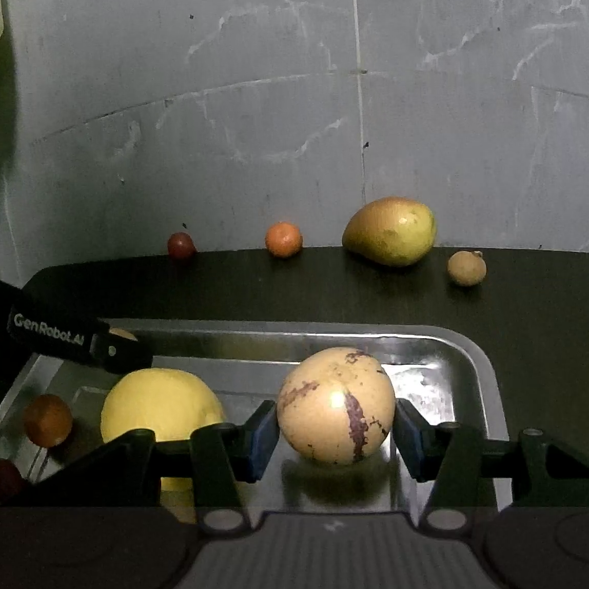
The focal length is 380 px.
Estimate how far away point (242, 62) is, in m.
0.211
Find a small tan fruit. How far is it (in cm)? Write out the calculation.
Pixel: (467, 268)
Edge pixels: (467, 251), (467, 286)
Size in pixels = 286 − 251 = 35 px
True size ≈ 2.4 cm
Depth = focal length × true size ÷ size in pixels = 380 × 2.4 ÷ 35 = 26.1 cm
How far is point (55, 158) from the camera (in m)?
0.250
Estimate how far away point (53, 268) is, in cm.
32.7
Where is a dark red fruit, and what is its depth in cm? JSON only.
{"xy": [179, 244], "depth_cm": 29.7}
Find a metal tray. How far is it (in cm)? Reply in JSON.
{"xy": [435, 367], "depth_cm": 20.2}
